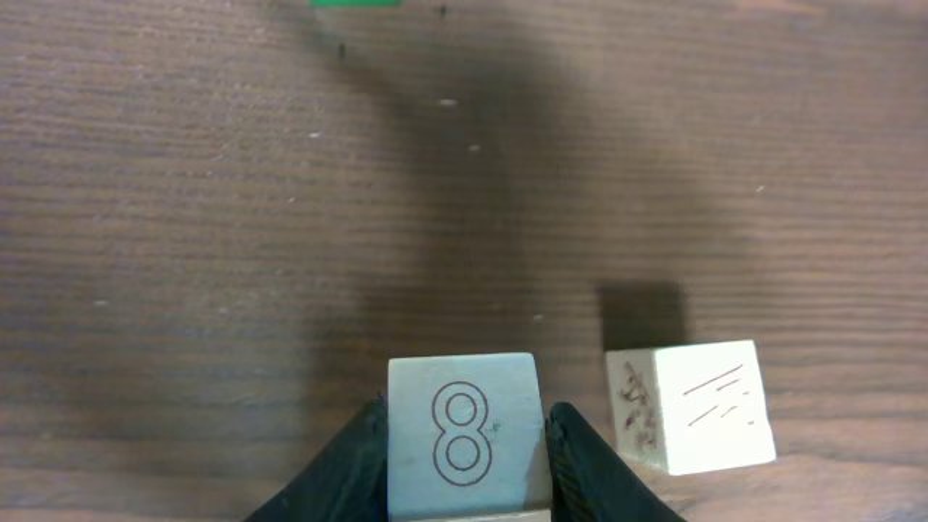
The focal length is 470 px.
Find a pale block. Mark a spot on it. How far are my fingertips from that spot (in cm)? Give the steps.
Where the fingertips would meet: pixel (462, 428), depth ≈ 9.5 cm
Pale block: pixel (685, 389), depth ≈ 12.0 cm
Ahead = object depth − fingertip depth = 12.0 − 9.5 = 2.5 cm
Right of the fingertips ≈ 5.7 cm
Down from the fingertips ≈ -0.1 cm
Total distance = √(ahead² + right² + down²) = √(2.5² + 5.7² + (-0.1)²) = 6.2 cm
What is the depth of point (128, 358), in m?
0.12
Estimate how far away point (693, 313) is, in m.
0.16
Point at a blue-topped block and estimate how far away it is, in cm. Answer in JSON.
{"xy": [469, 454], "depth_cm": 8.8}
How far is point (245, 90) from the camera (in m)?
0.14
